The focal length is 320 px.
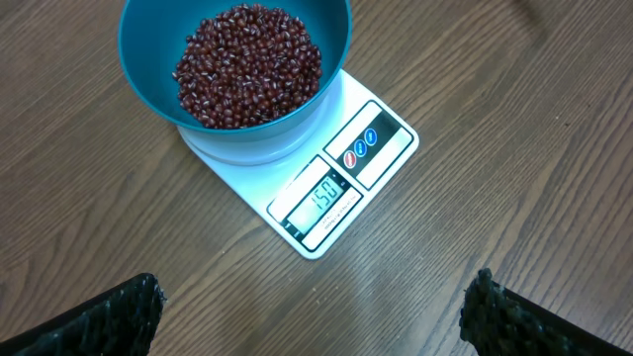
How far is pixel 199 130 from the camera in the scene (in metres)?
0.208

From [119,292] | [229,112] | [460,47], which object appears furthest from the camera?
[460,47]

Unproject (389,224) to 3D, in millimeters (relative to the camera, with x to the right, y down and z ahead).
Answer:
(64, 41, 290)

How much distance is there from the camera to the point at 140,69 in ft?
0.805

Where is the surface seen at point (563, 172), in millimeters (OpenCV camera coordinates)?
(230, -6, 298)

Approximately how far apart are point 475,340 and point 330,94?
0.245 meters

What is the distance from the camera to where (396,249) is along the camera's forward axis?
0.935ft

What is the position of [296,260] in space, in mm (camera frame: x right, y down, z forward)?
(-19, 72, 284)

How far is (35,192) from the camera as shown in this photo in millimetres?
306

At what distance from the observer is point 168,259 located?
0.287m

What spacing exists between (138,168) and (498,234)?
0.342 m

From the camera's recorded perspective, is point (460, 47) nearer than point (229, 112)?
No

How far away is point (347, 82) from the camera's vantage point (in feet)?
0.991

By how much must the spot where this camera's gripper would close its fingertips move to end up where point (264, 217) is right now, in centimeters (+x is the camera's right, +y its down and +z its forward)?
(-4.5, -0.1, 17.9)

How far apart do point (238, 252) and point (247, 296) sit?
0.038 metres

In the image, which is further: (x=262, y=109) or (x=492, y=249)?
(x=492, y=249)

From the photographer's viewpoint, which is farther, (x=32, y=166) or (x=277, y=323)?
(x=32, y=166)

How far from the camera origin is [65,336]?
6.1 cm

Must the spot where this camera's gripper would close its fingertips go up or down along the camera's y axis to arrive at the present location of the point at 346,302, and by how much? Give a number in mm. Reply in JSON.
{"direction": "down", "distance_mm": 72}

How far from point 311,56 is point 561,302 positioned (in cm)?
30.0

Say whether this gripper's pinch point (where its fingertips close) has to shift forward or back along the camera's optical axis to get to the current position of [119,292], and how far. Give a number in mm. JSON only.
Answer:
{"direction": "back", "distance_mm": 18}

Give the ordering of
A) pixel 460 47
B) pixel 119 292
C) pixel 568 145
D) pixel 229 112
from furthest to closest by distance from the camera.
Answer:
1. pixel 460 47
2. pixel 568 145
3. pixel 229 112
4. pixel 119 292

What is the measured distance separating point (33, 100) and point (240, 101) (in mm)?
246

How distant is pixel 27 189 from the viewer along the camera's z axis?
1.009 feet

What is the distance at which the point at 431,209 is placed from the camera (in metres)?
0.293

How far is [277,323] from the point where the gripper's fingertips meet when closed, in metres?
0.201

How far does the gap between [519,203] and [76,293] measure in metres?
0.407
